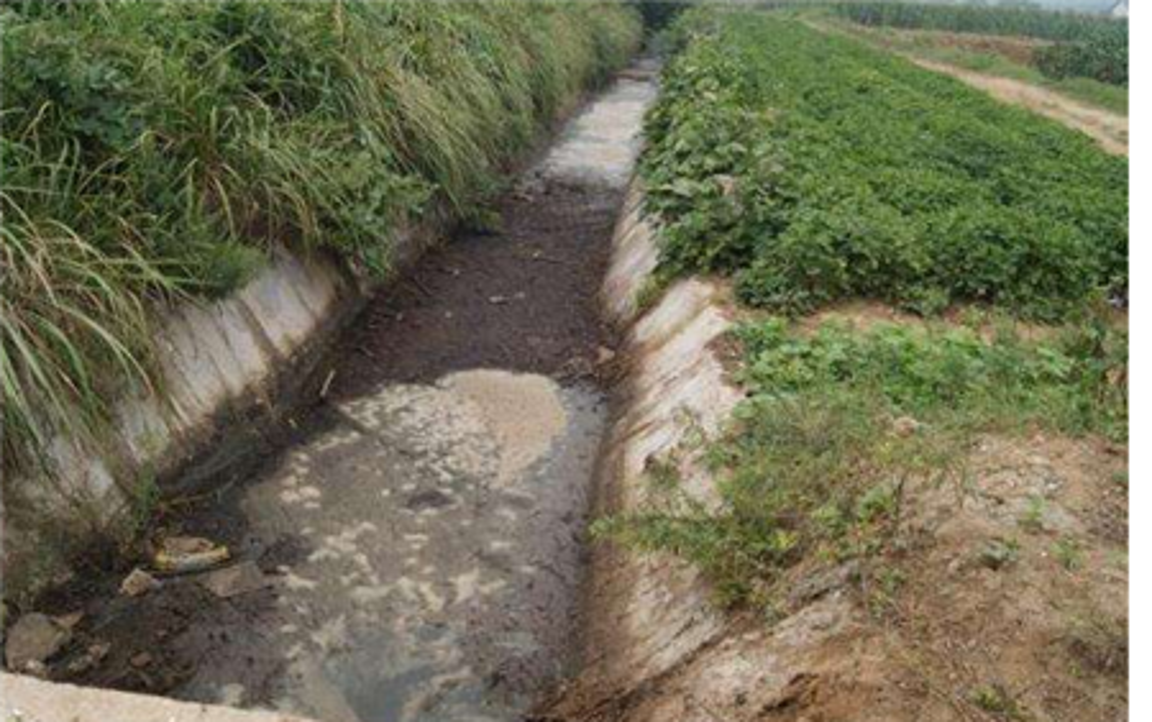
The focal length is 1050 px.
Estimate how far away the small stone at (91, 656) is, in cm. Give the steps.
Opposite edges: (74, 673), (107, 643)
Real size ≈ 16.5 cm
Size in pixels = √((107 − 74)² + (673 − 643)²) = 45 px
Depth = focal length × real size ÷ size in pixels = 1050 × 16.5 ÷ 45 = 385.0 cm
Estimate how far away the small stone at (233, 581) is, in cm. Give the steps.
Opposite edges: (206, 589), (262, 571)
Real size ≈ 24.3 cm
Size in pixels = √((262 − 206)² + (589 − 571)²) = 59 px
Depth = focal length × real size ÷ size in pixels = 1050 × 24.3 ÷ 59 = 432.5 cm
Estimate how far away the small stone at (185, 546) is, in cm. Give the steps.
Opposite edges: (162, 547), (215, 543)
Real size ≈ 22.6 cm
Size in pixels = √((215 − 162)² + (547 − 543)²) = 53 px
Depth = focal length × real size ÷ size in pixels = 1050 × 22.6 ÷ 53 = 447.7 cm
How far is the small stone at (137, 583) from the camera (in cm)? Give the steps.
Opposite edges: (119, 591), (153, 575)
Real size ≈ 15.1 cm
Size in pixels = √((153 − 119)² + (591 − 575)²) = 38 px
Depth = focal length × real size ÷ size in pixels = 1050 × 15.1 ÷ 38 = 417.2 cm
